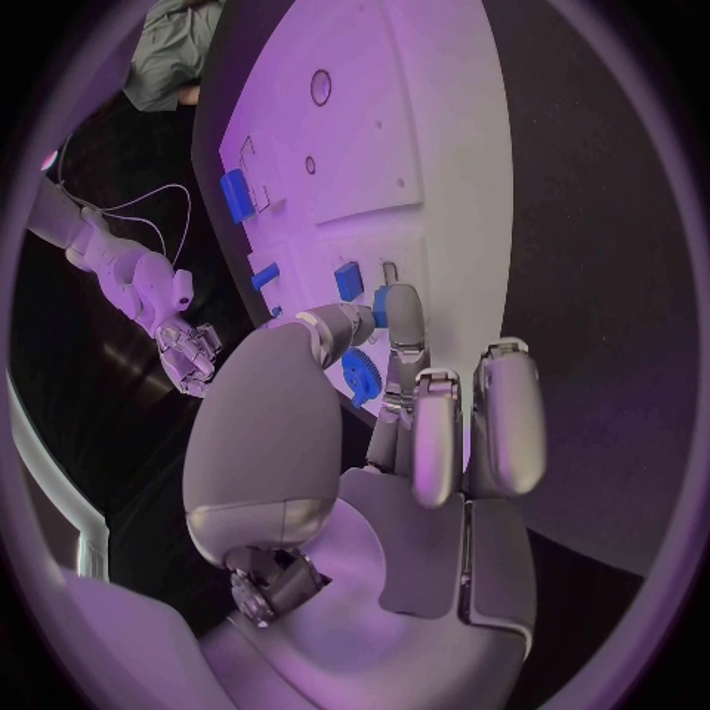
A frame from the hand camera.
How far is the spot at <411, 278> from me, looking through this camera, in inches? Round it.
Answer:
6 in.
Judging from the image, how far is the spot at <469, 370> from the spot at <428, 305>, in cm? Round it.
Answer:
6 cm.
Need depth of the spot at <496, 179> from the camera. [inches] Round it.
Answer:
3 in.
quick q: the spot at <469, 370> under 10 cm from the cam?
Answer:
No.
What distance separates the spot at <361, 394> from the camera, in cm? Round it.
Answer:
26 cm.
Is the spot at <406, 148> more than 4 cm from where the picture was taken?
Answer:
Yes.
